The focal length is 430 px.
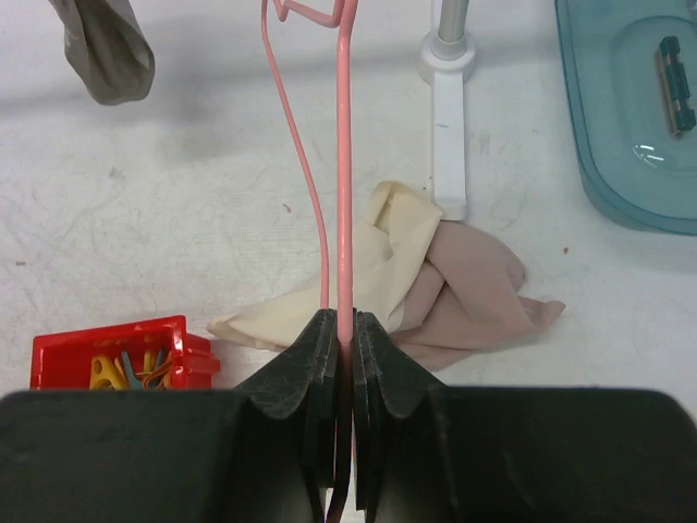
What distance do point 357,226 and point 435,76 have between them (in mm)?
174

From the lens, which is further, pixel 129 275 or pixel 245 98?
pixel 245 98

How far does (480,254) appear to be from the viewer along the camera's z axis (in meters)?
0.362

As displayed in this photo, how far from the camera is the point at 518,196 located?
40.9 centimetres

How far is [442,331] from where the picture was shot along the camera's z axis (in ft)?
1.176

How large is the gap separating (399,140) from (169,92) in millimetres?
264

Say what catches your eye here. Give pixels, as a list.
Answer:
- thin pink hanger [344,163]

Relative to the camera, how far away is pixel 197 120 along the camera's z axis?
0.463 meters

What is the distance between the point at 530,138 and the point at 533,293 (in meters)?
0.158

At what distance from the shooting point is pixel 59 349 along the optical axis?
32.8 centimetres

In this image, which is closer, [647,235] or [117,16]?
[117,16]

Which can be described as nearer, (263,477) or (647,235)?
(263,477)

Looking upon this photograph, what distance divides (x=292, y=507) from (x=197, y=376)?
0.989 ft

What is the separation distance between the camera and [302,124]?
45.1 cm

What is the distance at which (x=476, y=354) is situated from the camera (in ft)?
1.221

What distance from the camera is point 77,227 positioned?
43.9cm

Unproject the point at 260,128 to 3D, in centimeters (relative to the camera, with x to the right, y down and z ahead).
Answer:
(-9.1, -14.0, 45.4)

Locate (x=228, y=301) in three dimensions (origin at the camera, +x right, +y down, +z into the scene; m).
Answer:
(-0.111, 0.039, 0.404)
